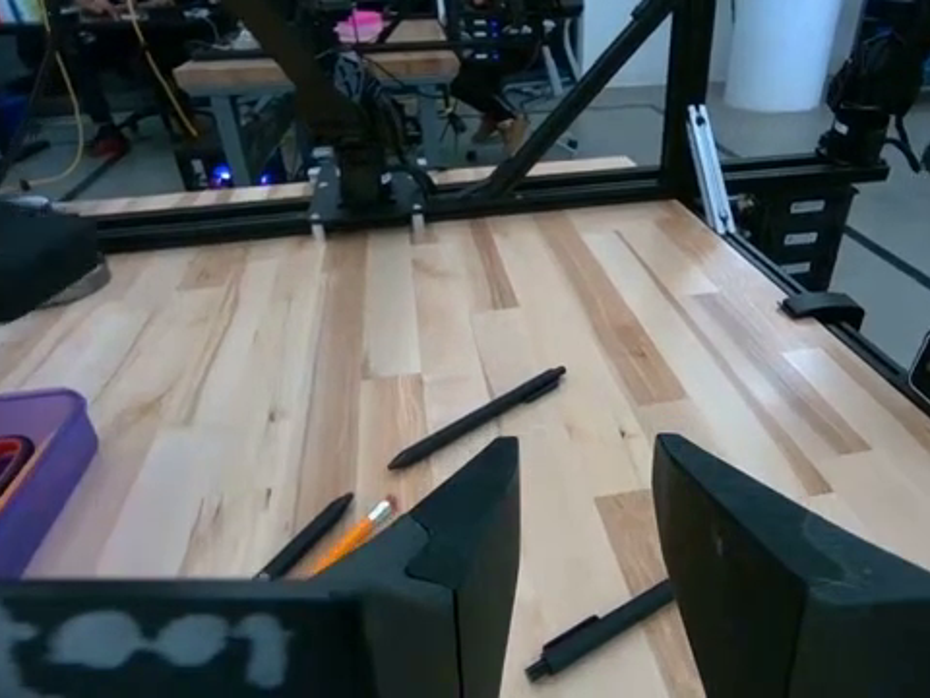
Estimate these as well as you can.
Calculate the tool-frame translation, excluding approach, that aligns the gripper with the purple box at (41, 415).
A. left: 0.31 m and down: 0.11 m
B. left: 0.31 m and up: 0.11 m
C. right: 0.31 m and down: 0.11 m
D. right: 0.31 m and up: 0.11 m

A. left: 0.31 m and down: 0.11 m

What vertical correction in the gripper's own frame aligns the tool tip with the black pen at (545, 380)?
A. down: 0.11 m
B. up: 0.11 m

A. down: 0.11 m

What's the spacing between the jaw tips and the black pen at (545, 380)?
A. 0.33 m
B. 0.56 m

A. 0.33 m

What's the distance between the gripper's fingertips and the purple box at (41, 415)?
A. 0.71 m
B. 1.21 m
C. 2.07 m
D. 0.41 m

D. 0.41 m

